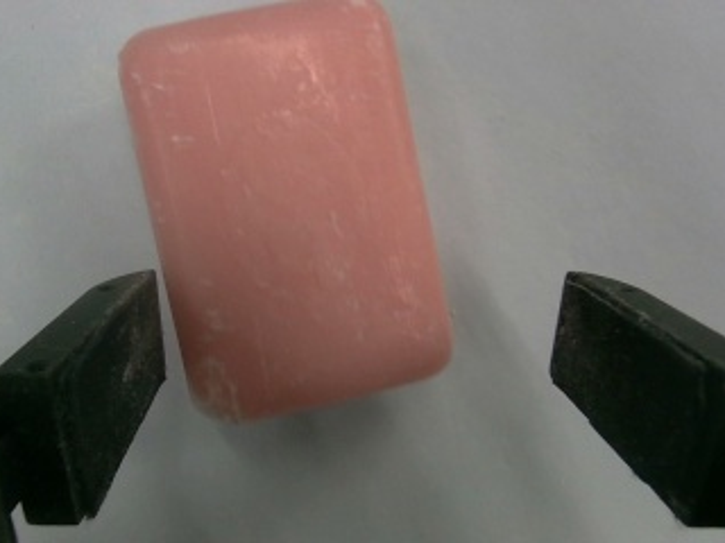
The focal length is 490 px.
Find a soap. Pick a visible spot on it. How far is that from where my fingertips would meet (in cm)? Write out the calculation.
Where the fingertips would meet: at (357, 299), depth ≈ 11.2 cm
Soap: at (263, 96), depth ≈ 8.7 cm
Ahead = object depth - fingertip depth = 8.7 - 11.2 = -2.5 cm
Right of the fingertips ≈ -1.8 cm
Down from the fingertips ≈ -3.8 cm
Straight-line distance = √(ahead² + right² + down²) = √((-2.5)² + (-1.8)² + (-3.8)²) = 4.9 cm
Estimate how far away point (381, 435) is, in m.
0.12
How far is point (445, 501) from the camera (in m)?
0.12
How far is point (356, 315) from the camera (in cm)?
9.0
